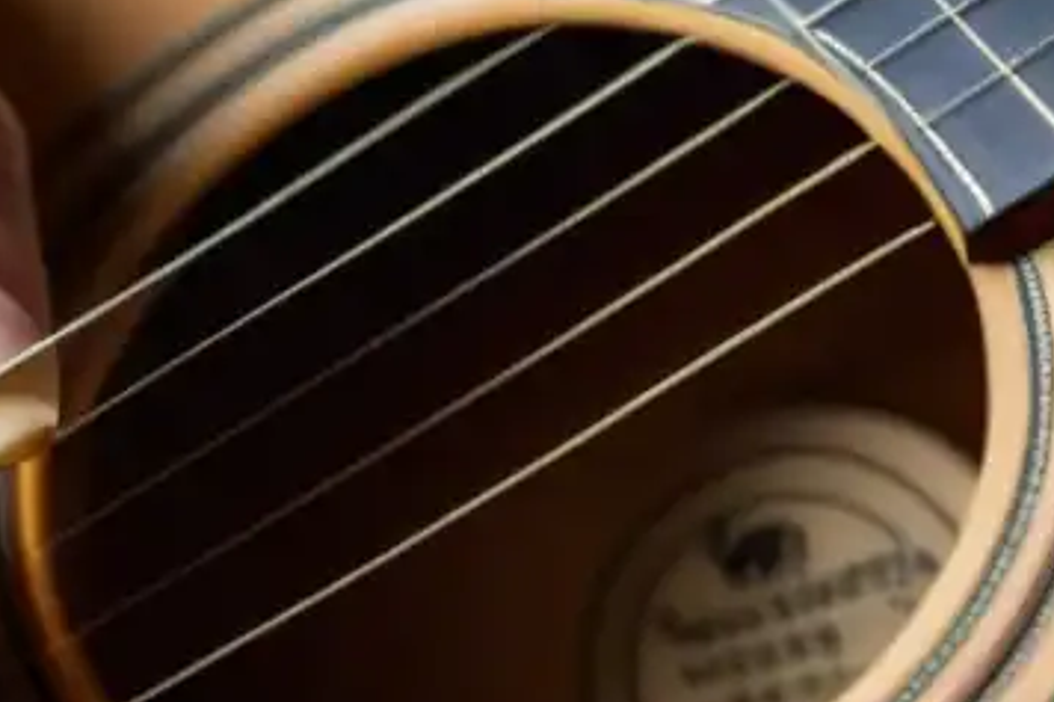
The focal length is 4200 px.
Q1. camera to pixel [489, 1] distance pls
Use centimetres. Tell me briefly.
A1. Close to 40.3 centimeters.

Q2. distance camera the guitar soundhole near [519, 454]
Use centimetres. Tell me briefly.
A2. That's 44.1 centimeters.

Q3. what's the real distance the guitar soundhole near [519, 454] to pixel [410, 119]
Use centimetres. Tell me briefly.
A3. That's roughly 4.5 centimeters.

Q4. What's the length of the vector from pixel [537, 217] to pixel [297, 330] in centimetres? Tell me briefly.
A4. approx 2.8 centimeters

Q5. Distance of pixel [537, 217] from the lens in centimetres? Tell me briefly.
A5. It's 43.1 centimeters away.

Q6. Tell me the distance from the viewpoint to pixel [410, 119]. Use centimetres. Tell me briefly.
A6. It's about 41.4 centimeters away.

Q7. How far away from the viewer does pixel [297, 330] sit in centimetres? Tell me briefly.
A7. 42.5 centimeters or so.

